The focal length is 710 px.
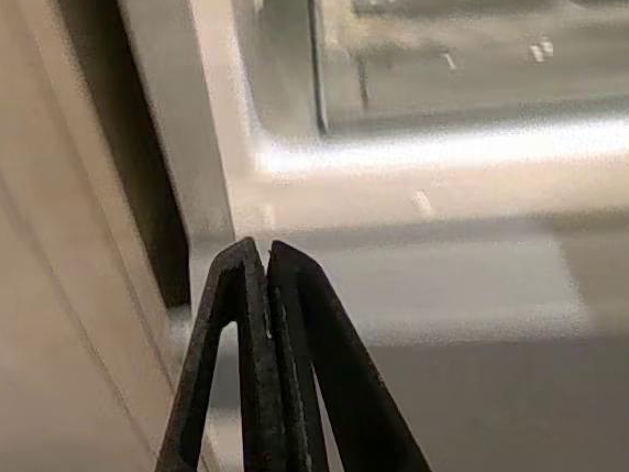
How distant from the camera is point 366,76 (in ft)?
1.20

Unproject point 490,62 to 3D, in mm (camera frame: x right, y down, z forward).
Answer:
(83, -83, 368)

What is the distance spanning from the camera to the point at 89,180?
15.90 inches

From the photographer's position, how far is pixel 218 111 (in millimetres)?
351

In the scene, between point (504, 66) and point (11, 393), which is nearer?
point (504, 66)

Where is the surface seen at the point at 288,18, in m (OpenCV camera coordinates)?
(-0.013, -0.098, 0.333)

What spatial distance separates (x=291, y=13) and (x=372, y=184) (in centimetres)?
10.7

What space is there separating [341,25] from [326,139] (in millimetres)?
67

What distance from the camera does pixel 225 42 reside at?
1.065 feet

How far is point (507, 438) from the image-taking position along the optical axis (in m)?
0.49

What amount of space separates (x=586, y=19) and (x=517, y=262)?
0.12 meters

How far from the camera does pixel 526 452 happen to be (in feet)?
1.68

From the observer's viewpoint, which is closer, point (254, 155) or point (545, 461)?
point (254, 155)

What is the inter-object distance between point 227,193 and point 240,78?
72 mm

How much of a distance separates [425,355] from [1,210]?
0.869 feet

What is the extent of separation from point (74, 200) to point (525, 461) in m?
0.36

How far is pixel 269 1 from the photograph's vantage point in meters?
0.32

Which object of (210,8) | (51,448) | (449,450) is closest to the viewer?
(210,8)

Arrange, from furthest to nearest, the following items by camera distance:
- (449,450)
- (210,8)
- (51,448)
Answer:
(51,448), (449,450), (210,8)

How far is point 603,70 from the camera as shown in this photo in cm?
37.7

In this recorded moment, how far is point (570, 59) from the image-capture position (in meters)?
0.37

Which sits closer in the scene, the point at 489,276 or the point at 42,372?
the point at 489,276

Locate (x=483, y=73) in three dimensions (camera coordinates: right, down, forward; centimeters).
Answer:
(8.0, -7.9, 37.3)
